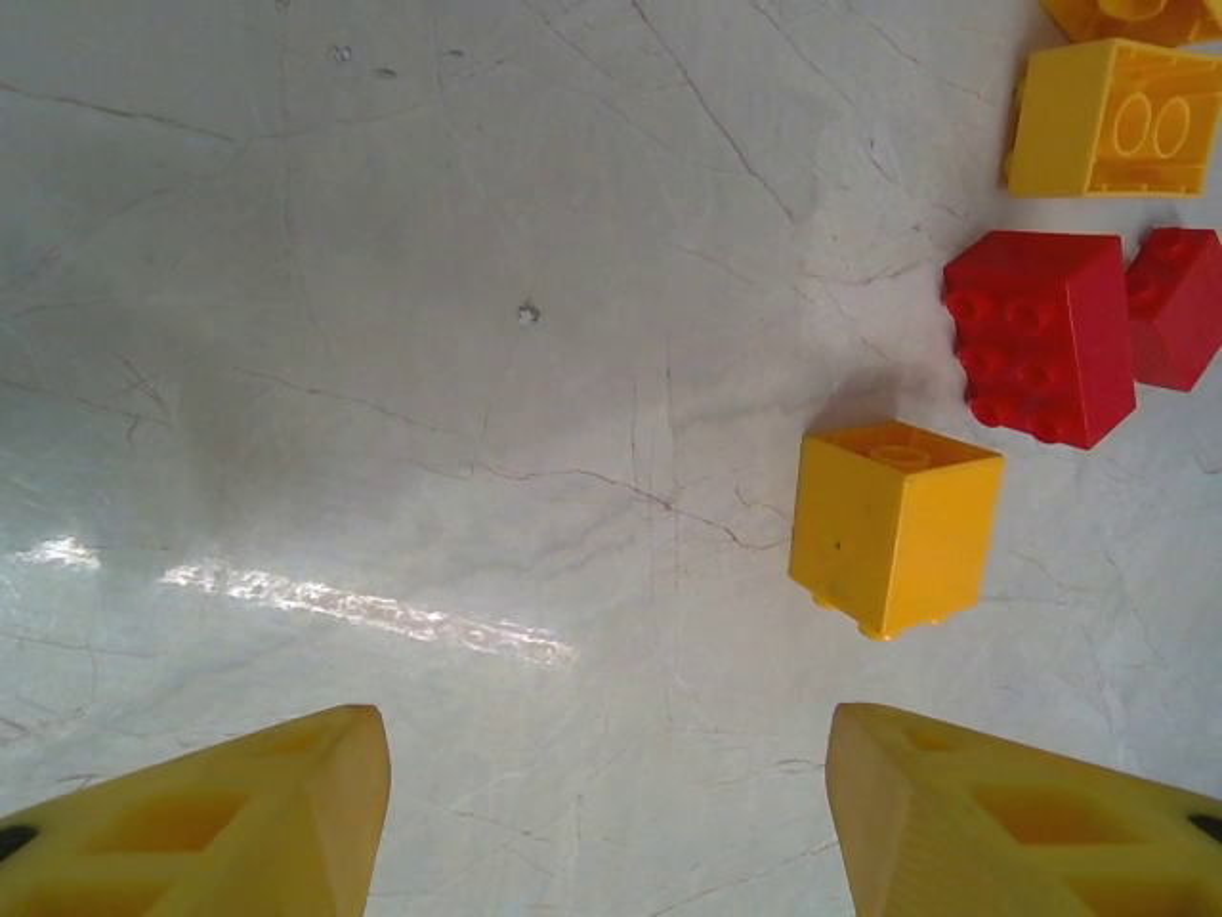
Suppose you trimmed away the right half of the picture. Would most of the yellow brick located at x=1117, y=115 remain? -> No
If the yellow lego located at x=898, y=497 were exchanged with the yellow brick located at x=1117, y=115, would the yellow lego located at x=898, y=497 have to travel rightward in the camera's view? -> Yes
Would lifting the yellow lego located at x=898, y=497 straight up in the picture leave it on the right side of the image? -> Yes
